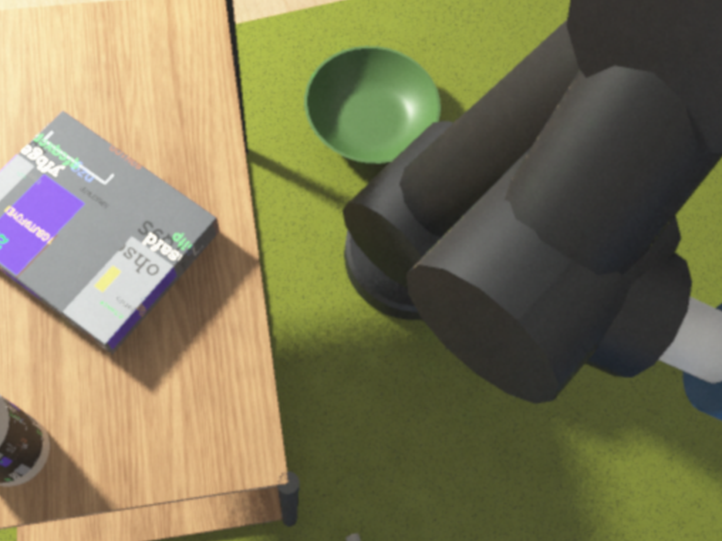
depth of the box located at (x=85, y=230)
[cm]
54.6

Can you tell how far the bowl located at (x=370, y=102) is from the camera? [cm]
91.5

Of the two, the surface at (x=9, y=443) and the surface at (x=199, y=20), which is closest to the camera?
surface at (x=9, y=443)

Which of the two, the surface at (x=624, y=239) or the surface at (x=367, y=189), is further from the camera?
surface at (x=367, y=189)

